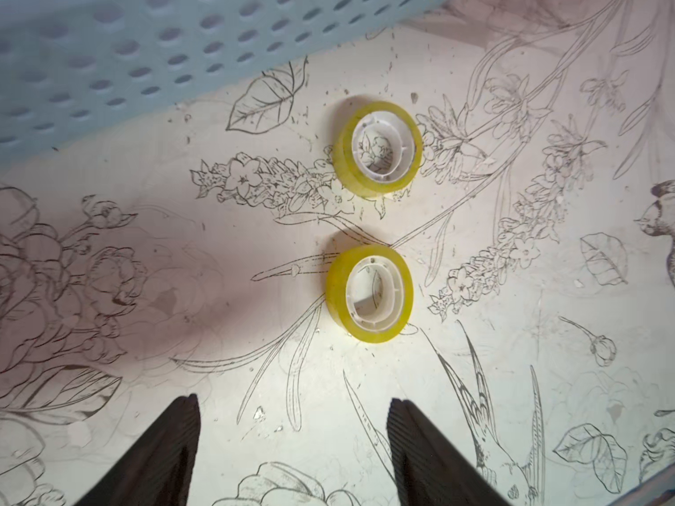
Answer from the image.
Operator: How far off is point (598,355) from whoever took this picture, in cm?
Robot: Around 23.3 centimetres.
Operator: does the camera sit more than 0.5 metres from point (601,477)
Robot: No
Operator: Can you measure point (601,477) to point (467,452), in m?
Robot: Approximately 0.107 metres.
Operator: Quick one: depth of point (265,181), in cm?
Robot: Its depth is about 15.7 centimetres.
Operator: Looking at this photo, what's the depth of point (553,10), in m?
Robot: 0.215 metres or so.
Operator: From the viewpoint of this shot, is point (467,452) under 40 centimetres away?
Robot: Yes
